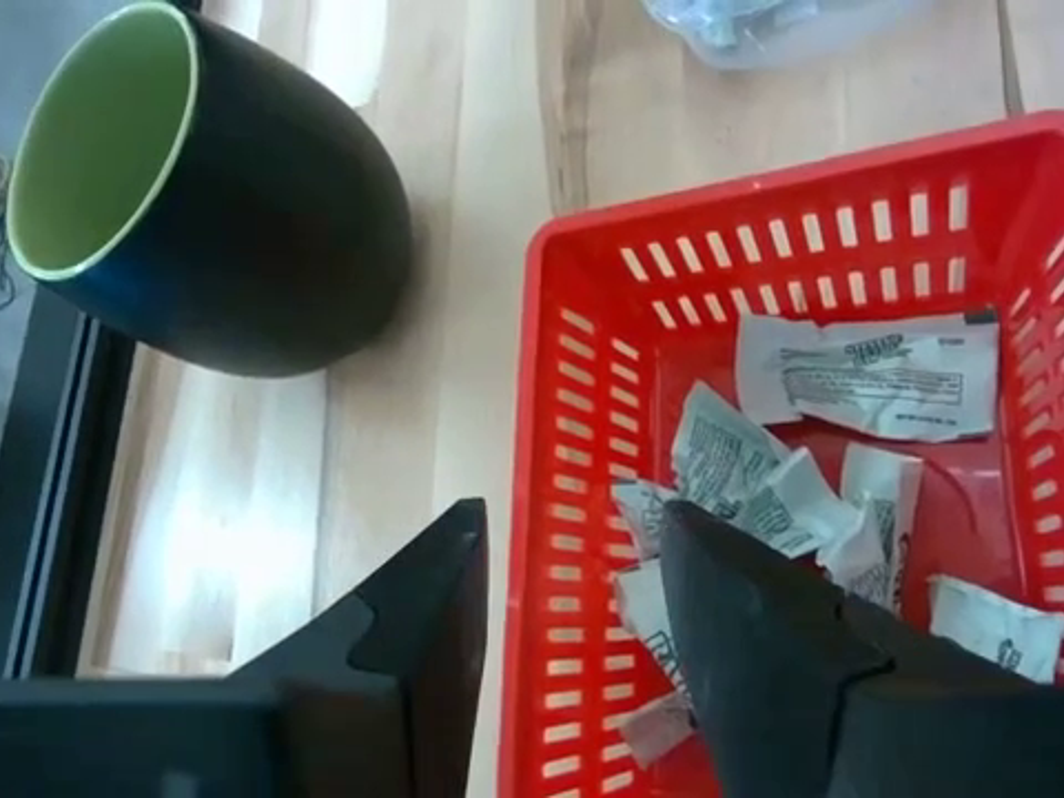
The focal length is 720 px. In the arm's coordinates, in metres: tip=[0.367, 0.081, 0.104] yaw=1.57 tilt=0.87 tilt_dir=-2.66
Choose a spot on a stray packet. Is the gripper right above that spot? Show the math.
Stray packet: at (1009, 632)
Spot straight below the gripper: (729, 602)
Error right in the picture ≈ 0.059 m
Error up in the picture ≈ -0.011 m
Picture right, in the arm's axes = (cos(yaw), sin(yaw)) = (cos(1.57), sin(1.57)) = (0.001, 1.000)
Picture up, in the arm's axes = (-sin(yaw), cos(yaw)) = (-1.000, 0.001)
Move = error right × picture right + error up × picture up = 0.059 × (0.001, 1.000) + (-0.011) × (-1.000, 0.001) = (0.011, 0.059) m
Target = tip + move = (0.367, 0.081) + (0.011, 0.059) = (0.378, 0.140) m
Distance to move = √(0.011² + 0.059²) = 0.060 m
Lined up (within 0.02 m)? 0.060 ≥ 0.02, so no
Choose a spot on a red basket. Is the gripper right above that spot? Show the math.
Red basket: at (952, 222)
Spot straight below the gripper: (729, 602)
Error right in the picture ≈ 0.065 m
Error up in the picture ≈ 0.070 m
Picture right, in the arm's axes = (cos(yaw), sin(yaw)) = (cos(1.57), sin(1.57)) = (0.001, 1.000)
Picture up, in the arm's axes = (-sin(yaw), cos(yaw)) = (-1.000, 0.001)
Move = error right × picture right + error up × picture up = 0.065 × (0.001, 1.000) + 0.070 × (-1.000, 0.001) = (-0.070, 0.065) m
Target = tip + move = (0.367, 0.081) + (-0.070, 0.065) = (0.297, 0.146) m
Distance to move = √((-0.070)² + 0.065²) = 0.096 m
Lined up (within 0.02 m)? 0.096 ≥ 0.02, so no
